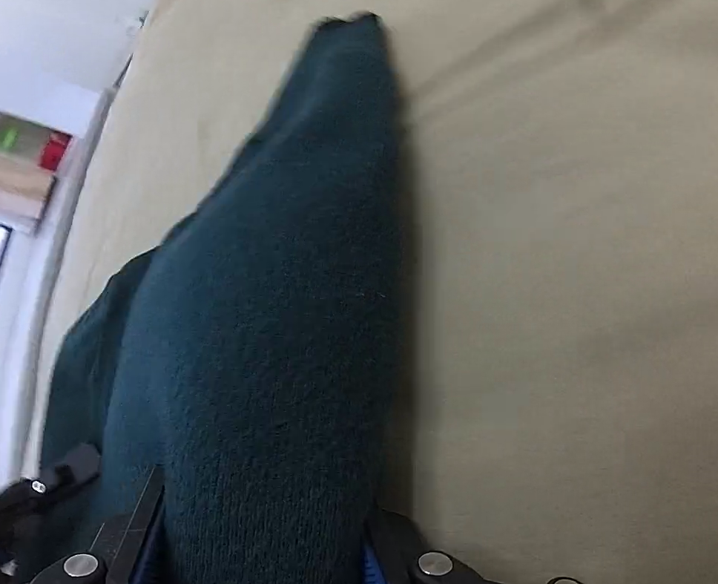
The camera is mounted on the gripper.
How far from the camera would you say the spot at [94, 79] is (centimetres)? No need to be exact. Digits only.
209

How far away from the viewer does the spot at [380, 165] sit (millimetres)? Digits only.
138

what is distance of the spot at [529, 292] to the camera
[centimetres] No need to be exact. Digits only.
11

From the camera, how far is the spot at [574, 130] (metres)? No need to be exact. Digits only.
0.12

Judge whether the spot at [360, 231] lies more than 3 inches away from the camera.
Yes.

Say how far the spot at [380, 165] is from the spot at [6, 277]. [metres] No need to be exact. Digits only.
3.10

